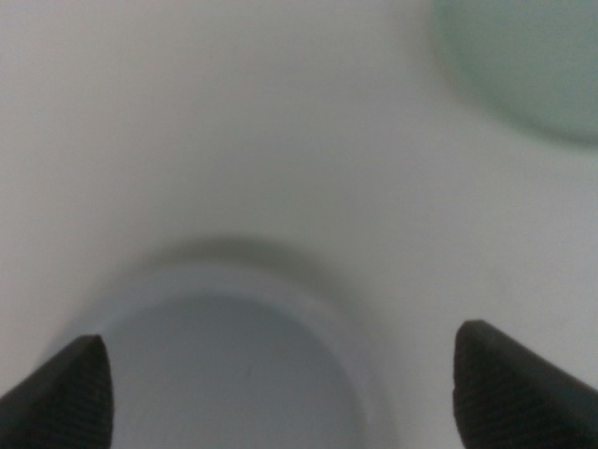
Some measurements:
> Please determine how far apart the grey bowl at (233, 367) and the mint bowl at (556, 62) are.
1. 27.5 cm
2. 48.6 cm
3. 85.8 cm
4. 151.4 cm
1
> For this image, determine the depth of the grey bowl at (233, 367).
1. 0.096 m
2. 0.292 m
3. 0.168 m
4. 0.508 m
2
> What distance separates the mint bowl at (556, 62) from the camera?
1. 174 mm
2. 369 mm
2
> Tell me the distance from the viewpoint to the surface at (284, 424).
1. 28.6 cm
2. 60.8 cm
1
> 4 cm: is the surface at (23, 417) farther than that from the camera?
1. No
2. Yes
2
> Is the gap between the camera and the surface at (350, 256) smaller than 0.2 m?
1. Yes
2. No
2
